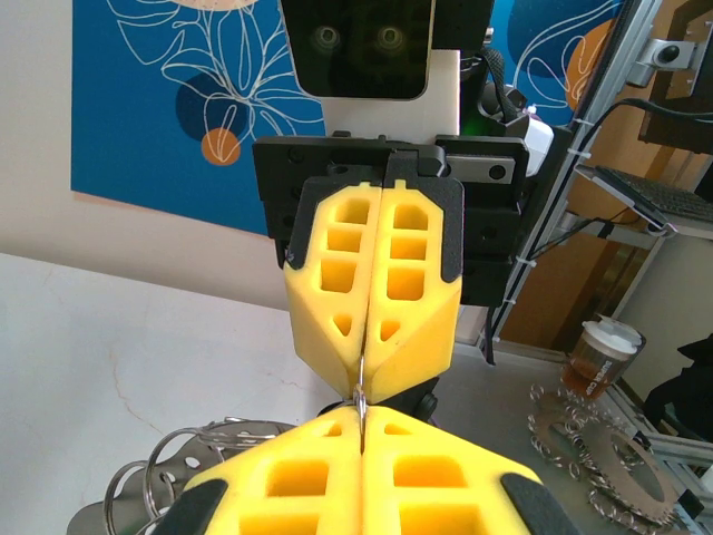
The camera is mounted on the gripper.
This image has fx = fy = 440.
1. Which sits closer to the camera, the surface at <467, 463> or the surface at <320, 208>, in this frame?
the surface at <467, 463>
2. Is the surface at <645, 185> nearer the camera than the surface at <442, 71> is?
no
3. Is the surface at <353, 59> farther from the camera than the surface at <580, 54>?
no
